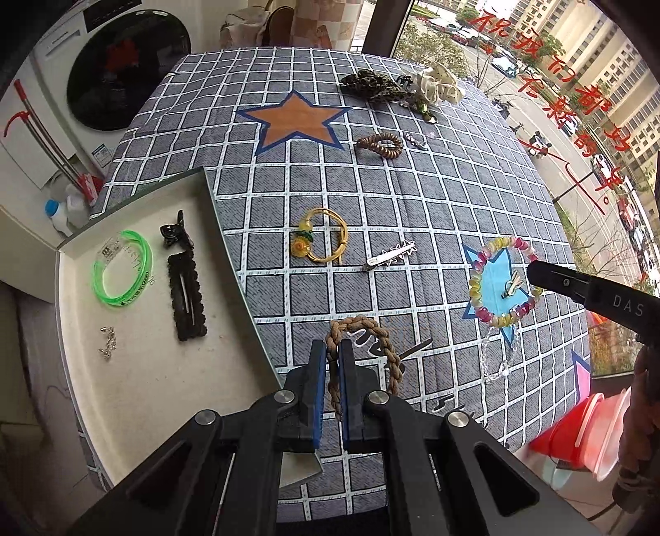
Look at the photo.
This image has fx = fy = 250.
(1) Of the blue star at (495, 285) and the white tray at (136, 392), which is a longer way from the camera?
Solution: The blue star
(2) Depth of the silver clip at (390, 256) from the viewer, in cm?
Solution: 24.2 centimeters
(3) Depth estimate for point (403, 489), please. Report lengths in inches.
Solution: 1.7 inches
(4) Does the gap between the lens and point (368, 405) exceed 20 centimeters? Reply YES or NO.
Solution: NO
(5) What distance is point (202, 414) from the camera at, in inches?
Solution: 2.6 inches
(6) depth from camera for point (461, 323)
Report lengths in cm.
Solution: 24.3 centimeters
